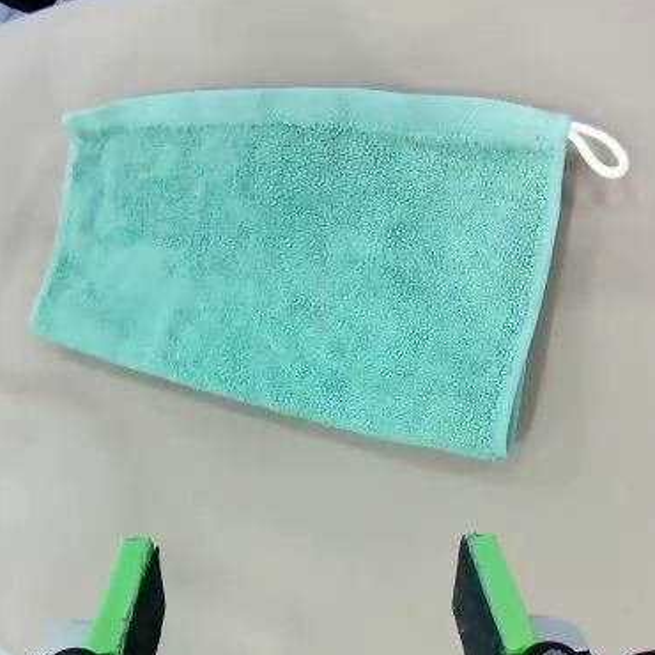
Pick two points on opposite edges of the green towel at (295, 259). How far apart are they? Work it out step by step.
Real span ≈ 18.7 cm
Edge pixels: (270, 408), (325, 89)
Span in the image = √((325 − 270)² + (408 − 89)²) = 324 px
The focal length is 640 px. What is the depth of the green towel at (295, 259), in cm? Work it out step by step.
Distance from the camera = focal length × real span / span in the image = 640 × 18.7 / 324 = 36.9 cm
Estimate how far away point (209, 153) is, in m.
0.38
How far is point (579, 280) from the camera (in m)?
0.28
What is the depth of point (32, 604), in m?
0.51
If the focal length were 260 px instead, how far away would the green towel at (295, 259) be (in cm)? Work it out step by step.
Distance from the camera = focal length × real span / span in the image = 260 × 18.7 / 324 = 15.0 cm
